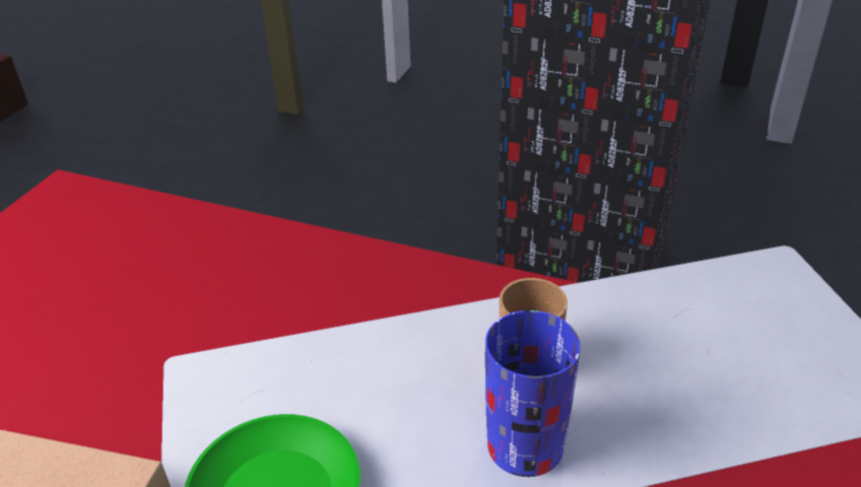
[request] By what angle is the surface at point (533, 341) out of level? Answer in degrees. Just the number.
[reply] 89
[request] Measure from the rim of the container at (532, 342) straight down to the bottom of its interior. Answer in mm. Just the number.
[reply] 107
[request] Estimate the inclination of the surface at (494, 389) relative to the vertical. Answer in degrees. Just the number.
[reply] 1
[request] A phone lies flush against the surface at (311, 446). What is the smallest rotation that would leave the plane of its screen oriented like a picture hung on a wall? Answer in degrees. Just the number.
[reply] 54
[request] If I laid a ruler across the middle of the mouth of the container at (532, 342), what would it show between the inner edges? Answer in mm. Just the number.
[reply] 63
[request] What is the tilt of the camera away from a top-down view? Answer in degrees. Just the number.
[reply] 52
